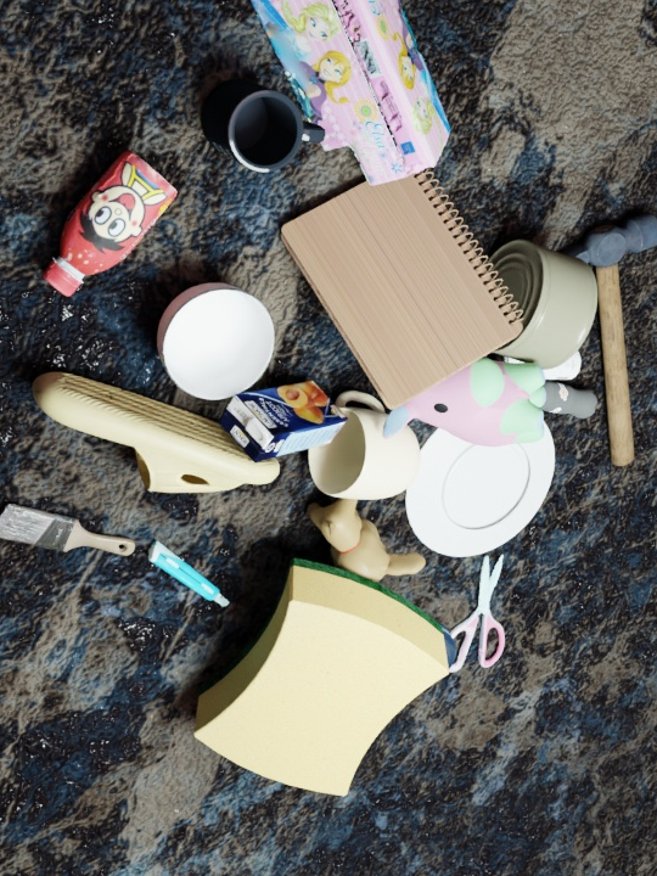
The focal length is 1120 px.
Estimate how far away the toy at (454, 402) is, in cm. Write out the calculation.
Edge pixels: (392, 410), (543, 424)
Actual size across the line of sight ≈ 16.5 cm
Apparent size = √((543 - 392)² + (424 - 410)²) = 152 px
Depth = focal length · actual size / apparent size = 1120 · 16.5 / 152 = 121.6 cm
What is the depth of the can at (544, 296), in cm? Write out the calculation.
Edge pixels: (542, 247), (543, 368)
Actual size across the line of sight ≈ 13.1 cm
Apparent size = √((543 - 542)² + (368 - 247)²) = 121 px
Depth = focal length · actual size / apparent size = 1120 · 13.1 / 121 = 121.3 cm
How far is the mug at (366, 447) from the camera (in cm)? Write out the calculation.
Edge pixels: (307, 452), (419, 452)
Actual size across the line of sight ≈ 12.1 cm
Apparent size = 419 - 307 = 112 px
Depth = focal length · actual size / apparent size = 1120 · 12.1 / 112 = 121.0 cm
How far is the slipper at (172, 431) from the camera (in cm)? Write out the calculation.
Edge pixels: (32, 394), (278, 476)
Actual size across the line of sight ≈ 25.2 cm
Apparent size = √((278 - 32)² + (476 - 394)²) = 259 px
Depth = focal length · actual size / apparent size = 1120 · 25.2 / 259 = 109.0 cm
